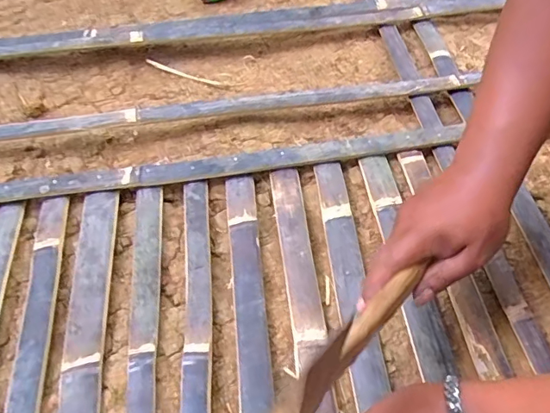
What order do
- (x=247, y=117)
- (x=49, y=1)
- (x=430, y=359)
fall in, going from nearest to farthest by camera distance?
(x=430, y=359), (x=247, y=117), (x=49, y=1)

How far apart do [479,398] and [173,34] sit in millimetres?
618

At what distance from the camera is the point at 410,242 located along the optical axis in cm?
36.5

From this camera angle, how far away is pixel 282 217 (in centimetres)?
53.6

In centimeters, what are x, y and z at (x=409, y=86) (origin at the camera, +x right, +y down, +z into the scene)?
(18.1, -16.0, 62.0)

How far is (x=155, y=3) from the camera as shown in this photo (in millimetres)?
812

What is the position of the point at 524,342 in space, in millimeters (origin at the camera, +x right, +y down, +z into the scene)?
(240, 130, 445)

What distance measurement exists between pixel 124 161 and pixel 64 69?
0.22 metres

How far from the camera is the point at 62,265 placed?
0.54m

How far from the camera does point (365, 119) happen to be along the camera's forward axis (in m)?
0.64

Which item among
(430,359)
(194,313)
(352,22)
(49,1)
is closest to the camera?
(430,359)

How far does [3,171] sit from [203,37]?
317 mm

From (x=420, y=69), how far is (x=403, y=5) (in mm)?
118

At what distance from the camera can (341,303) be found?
1.581ft

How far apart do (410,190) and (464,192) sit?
0.618ft

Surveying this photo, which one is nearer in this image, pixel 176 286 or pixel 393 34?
pixel 176 286

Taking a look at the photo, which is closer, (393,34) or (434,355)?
(434,355)

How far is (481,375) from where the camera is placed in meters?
0.43

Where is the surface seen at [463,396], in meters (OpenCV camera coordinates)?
(0.142, 0.142, 0.356)

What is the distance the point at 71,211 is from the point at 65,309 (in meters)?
0.12

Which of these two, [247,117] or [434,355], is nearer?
[434,355]

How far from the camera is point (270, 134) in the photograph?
62.4 cm

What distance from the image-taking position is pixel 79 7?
2.722 ft
